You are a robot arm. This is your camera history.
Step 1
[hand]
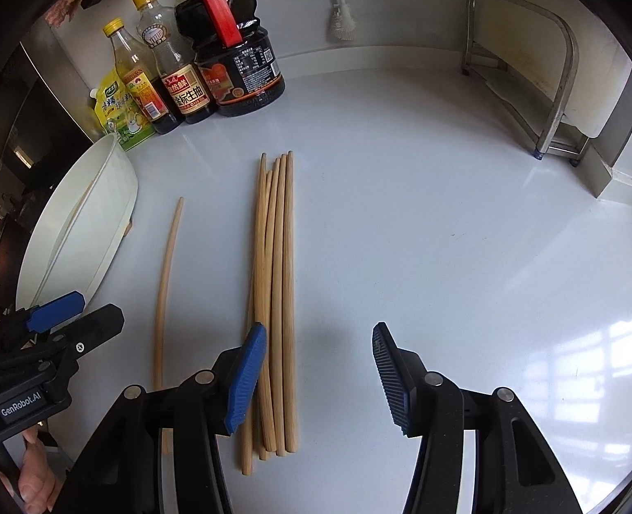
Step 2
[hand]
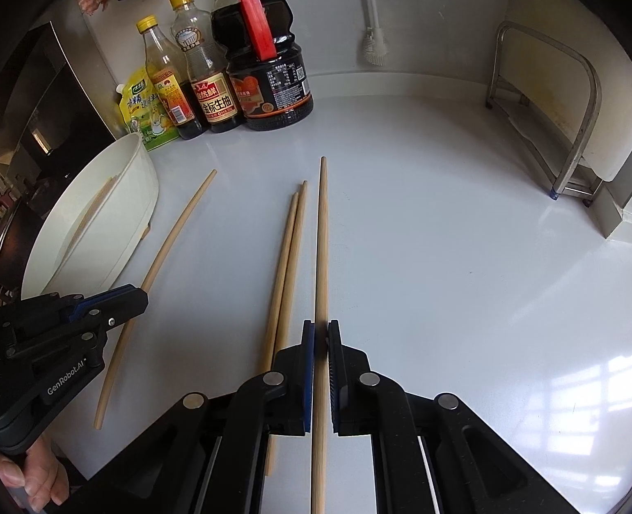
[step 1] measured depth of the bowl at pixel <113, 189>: 19.8 cm
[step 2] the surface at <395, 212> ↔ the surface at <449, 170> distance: 8.7 cm
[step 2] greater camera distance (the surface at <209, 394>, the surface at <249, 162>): The surface at <249, 162>
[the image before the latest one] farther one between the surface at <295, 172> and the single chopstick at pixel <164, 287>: The surface at <295, 172>
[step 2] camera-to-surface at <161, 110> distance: 34.1 cm
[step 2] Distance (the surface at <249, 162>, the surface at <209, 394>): 24.3 cm
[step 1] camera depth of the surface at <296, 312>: 15.6 cm
